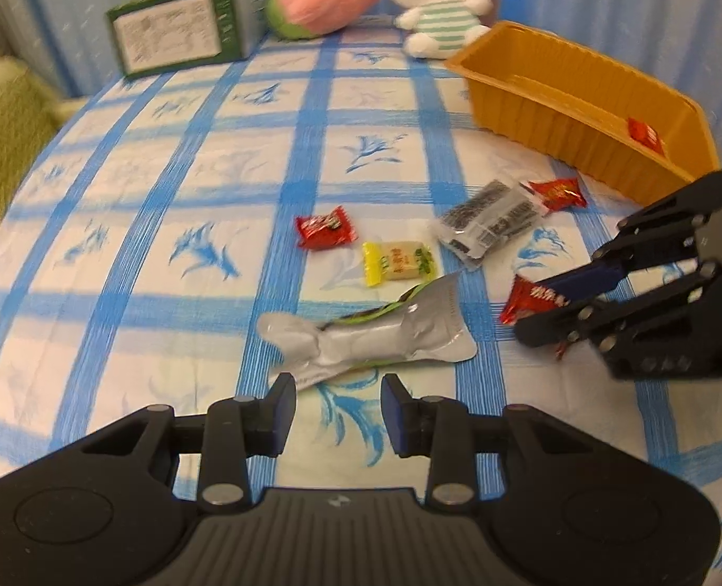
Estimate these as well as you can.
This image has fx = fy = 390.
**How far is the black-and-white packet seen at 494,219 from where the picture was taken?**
24.4 cm

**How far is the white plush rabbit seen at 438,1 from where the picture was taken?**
37.9 cm

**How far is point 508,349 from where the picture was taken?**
21.5 cm

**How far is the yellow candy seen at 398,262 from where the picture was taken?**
23.7 cm

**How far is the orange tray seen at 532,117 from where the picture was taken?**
28.8 cm

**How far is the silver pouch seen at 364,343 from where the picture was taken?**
19.8 cm

